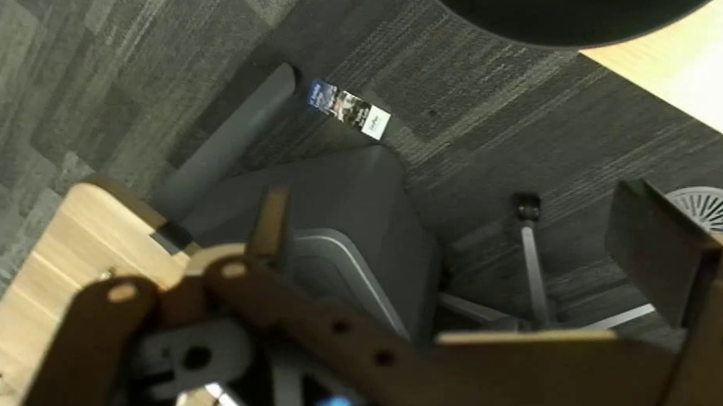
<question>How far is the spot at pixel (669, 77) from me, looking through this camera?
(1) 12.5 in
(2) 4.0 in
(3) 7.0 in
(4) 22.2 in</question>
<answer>1</answer>
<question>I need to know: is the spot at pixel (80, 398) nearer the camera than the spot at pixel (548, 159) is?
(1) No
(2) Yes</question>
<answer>2</answer>
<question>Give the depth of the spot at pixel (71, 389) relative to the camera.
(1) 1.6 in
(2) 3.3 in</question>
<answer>2</answer>
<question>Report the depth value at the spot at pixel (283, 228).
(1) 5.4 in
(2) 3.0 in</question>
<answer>1</answer>
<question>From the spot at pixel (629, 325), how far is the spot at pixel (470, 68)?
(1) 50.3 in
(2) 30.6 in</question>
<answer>2</answer>
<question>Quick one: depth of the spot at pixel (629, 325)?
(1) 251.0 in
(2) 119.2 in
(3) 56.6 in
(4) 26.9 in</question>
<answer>3</answer>
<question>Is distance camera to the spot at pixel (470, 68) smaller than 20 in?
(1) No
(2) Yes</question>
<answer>1</answer>
